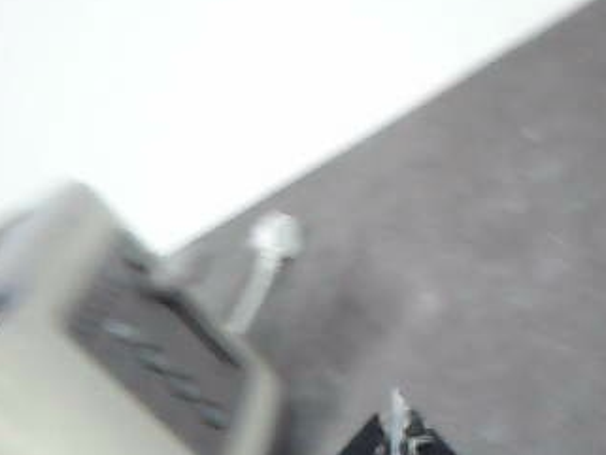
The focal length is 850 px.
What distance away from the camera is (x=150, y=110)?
899mm

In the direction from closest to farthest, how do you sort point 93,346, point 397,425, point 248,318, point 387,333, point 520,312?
point 397,425, point 93,346, point 520,312, point 387,333, point 248,318

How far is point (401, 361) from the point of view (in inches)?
19.23

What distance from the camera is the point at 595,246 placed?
1.485ft

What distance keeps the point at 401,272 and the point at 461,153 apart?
0.463 ft

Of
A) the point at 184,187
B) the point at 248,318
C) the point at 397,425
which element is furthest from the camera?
the point at 184,187

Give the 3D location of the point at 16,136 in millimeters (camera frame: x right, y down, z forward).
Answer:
(-300, -94, 947)

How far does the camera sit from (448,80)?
814mm

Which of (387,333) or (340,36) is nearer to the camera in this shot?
(387,333)

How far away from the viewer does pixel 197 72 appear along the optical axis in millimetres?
865

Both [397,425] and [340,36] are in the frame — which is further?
[340,36]

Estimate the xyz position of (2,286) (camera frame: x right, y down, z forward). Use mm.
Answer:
(-130, 26, 390)

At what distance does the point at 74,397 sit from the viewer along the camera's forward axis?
391 mm

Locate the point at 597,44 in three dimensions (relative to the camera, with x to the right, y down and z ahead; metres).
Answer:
(0.233, -0.145, 0.662)

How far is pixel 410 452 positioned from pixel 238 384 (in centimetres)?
37.0

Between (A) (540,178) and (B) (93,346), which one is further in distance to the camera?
(A) (540,178)

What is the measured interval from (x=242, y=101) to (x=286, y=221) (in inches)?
7.44

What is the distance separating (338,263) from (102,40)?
370 millimetres

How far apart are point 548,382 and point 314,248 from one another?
0.34m

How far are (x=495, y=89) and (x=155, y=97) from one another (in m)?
0.35

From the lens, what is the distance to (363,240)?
660 millimetres

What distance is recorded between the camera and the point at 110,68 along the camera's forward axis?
0.88 meters

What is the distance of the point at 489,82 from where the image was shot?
75.6 centimetres
